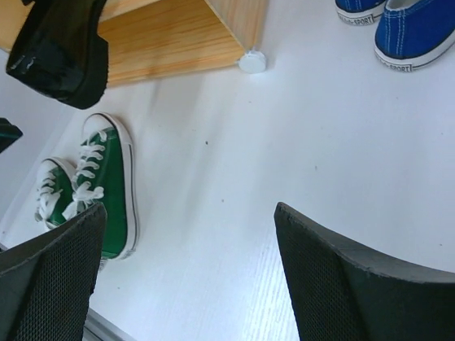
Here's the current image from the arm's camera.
Would choosing the blue sneaker seen at (x=416, y=31) be an error if the request was for whichever of the blue sneaker seen at (x=416, y=31) and the green sneaker seen at (x=102, y=179) is further right in the image?
a) yes
b) no
-> b) no
Suppose a light puff of air blows the black shoe seen at (x=59, y=53) slightly toward the camera's left. Do the black shoe seen at (x=59, y=53) and the blue sneaker seen at (x=416, y=31) end up closer together or further apart?
a) further apart
b) closer together
-> a) further apart
With only rightward moves allowed in the camera's view, which of the black shoe seen at (x=59, y=53) or the white round corner connector seen at (x=253, y=63) should be moved to close the gap between them?
a) the black shoe
b) the white round corner connector
-> a) the black shoe
Ignoring the half of the frame that the green sneaker seen at (x=102, y=179) is in, which half remains to look at, right or left?
a) right
b) left
-> a) right
If you crop this photo from the top edge downward, is the blue sneaker seen at (x=416, y=31) the last of the two to be cut away, compared with the green sneaker seen at (x=102, y=179)?
a) no
b) yes
-> a) no
Suppose the wrist-camera picture is spun 180 degrees. Of the white round corner connector seen at (x=253, y=63) or the green sneaker seen at (x=102, y=179), which ends up closer to the image's top?
a) the white round corner connector
b) the green sneaker
-> b) the green sneaker
